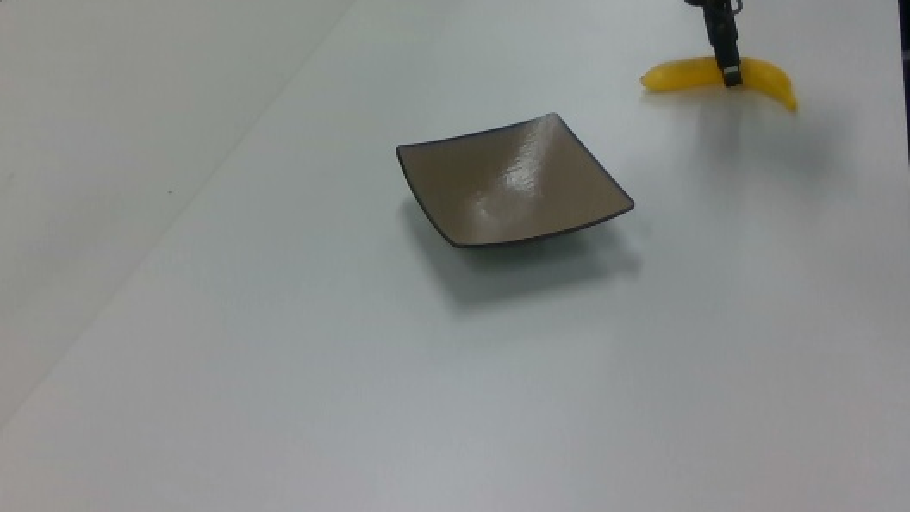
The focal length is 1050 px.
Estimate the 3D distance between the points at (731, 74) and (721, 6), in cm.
9.5
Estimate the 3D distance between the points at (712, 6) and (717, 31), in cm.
3.7
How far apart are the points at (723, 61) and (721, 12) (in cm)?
6.0
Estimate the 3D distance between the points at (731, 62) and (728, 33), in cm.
4.2
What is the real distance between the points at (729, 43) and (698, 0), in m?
0.066
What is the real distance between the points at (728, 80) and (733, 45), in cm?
6.4
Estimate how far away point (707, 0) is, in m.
1.310
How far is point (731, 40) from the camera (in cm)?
130.4
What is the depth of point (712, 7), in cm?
131.4
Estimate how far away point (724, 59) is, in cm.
132.6
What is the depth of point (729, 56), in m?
1.331
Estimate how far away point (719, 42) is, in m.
1.308
